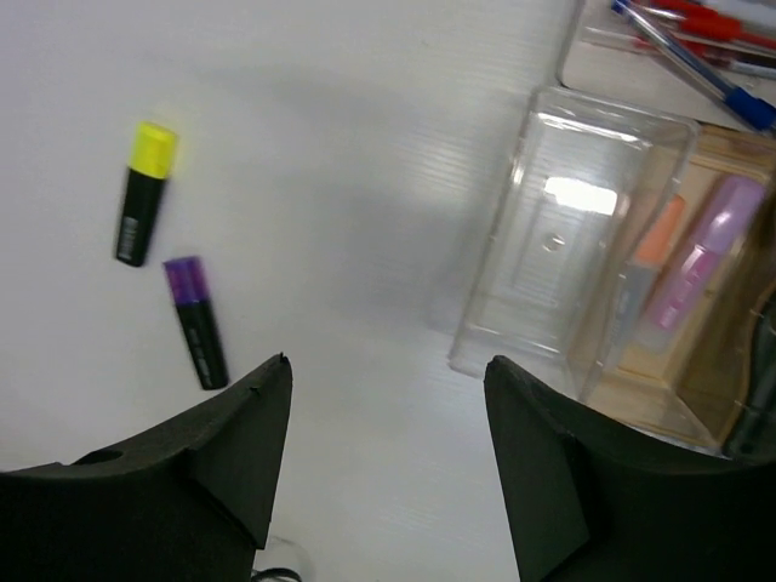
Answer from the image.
closest to cam between the pink highlighter at (734, 205) and the lilac marker at (187, 281)?
A: the pink highlighter
B: the lilac marker
A
Please, the length of the pink highlighter at (734, 205)?
A: 4 inches
B: 6 inches
C: 13 inches
D: 9 inches
A
